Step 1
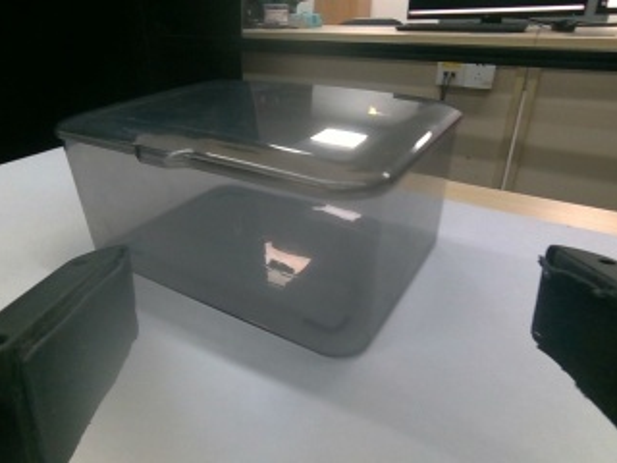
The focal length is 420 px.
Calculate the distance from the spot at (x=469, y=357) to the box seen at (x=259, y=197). 14.0 cm
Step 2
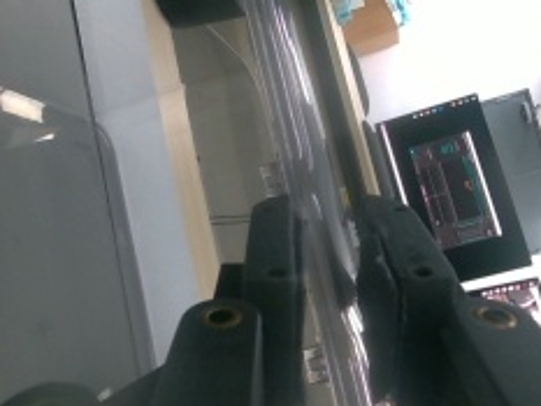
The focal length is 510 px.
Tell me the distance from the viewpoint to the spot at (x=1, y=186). 22.2 cm
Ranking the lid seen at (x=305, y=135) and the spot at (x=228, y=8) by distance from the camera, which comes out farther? the spot at (x=228, y=8)
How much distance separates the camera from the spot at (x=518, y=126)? 399.9 cm
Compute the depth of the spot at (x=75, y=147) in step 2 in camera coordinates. 27.8 cm
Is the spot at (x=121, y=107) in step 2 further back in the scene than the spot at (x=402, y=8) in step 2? no
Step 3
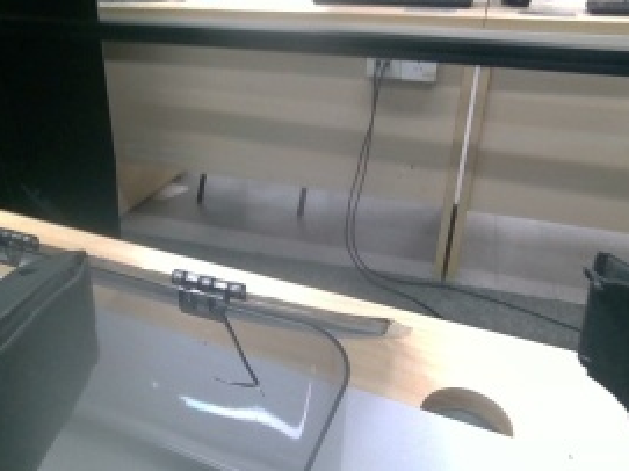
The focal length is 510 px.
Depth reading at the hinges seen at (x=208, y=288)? 19.2 cm
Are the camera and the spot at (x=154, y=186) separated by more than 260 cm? no
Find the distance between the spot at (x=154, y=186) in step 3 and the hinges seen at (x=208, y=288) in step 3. 195.8 cm
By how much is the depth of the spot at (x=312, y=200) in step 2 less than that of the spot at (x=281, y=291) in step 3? 30.1 cm
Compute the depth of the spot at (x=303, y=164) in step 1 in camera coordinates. 19.2 cm
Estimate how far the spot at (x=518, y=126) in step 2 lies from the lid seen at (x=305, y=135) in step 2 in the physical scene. 442.5 cm
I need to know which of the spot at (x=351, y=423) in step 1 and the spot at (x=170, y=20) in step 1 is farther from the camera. the spot at (x=170, y=20) in step 1
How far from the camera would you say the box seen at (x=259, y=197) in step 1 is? 20.6 cm
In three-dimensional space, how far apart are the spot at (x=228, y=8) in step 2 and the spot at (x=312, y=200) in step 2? 6.8 cm
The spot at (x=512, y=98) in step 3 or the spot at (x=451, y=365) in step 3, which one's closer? the spot at (x=451, y=365) in step 3
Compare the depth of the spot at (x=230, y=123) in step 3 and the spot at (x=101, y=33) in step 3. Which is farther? the spot at (x=230, y=123) in step 3
